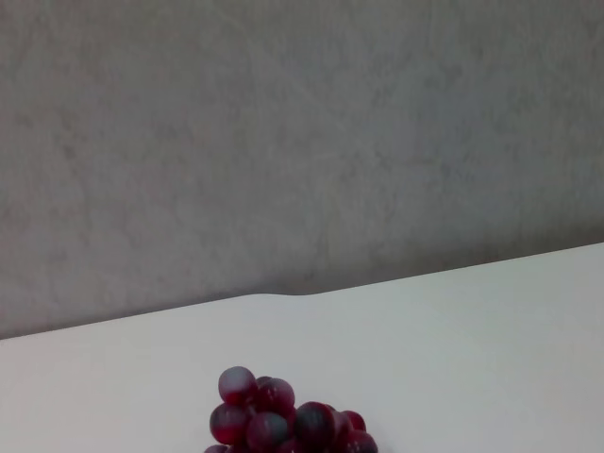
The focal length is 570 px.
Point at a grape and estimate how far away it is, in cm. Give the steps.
Position in the image: (283, 425)
Edges: (246, 437), (287, 423)
Size in pixels = √((287 − 246)² + (437 − 423)²) = 43 px
True size ≈ 1.8 cm
Distance = focal length × true size ÷ size in pixels = 570 × 1.8 ÷ 43 = 23.9 cm
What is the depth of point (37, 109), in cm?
45.0
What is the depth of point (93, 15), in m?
0.436
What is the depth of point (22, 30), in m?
0.432
